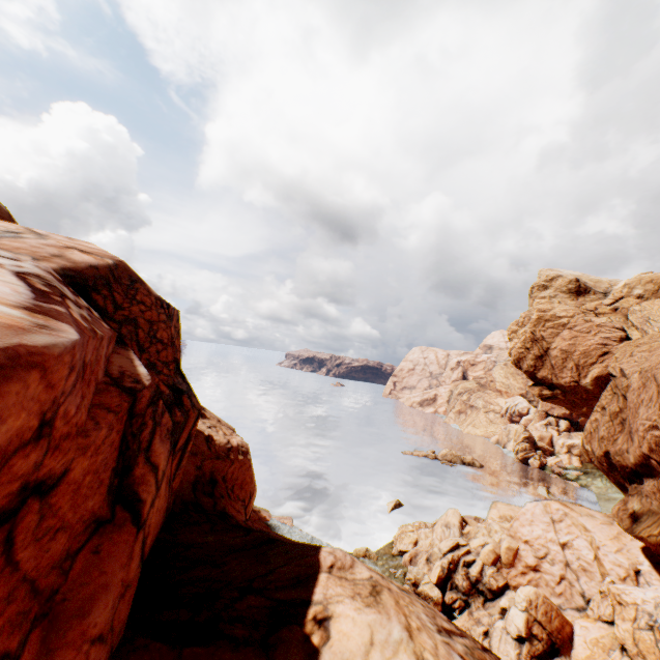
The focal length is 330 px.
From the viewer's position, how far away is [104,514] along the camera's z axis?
613 cm

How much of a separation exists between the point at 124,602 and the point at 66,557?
1.74 meters

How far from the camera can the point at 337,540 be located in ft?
124

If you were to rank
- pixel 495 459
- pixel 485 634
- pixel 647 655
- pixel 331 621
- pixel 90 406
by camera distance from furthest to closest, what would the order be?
pixel 495 459, pixel 485 634, pixel 647 655, pixel 331 621, pixel 90 406

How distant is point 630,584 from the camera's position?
23028 millimetres

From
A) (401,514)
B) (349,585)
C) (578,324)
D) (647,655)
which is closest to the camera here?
(349,585)

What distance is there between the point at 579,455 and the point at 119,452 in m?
95.2

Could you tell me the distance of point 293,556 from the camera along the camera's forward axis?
930cm

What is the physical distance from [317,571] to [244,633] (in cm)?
241

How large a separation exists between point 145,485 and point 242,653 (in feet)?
12.4

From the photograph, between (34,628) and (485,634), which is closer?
(34,628)

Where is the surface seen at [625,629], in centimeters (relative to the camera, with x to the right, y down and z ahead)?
(1823, 1850, 2051)

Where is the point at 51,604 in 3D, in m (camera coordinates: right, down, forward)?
(-4.07, 4.01, 4.84)

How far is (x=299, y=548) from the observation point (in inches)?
386

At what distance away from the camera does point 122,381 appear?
7053mm

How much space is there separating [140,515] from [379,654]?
565cm

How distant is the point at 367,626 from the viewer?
7358 millimetres

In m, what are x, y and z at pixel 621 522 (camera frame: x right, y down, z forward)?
(19.03, 12.61, 21.71)

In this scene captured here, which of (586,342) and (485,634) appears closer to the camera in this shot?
(485,634)

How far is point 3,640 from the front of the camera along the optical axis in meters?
4.06

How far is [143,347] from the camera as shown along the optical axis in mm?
9196

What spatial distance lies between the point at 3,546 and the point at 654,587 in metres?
34.0

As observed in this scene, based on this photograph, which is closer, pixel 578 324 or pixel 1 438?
pixel 1 438
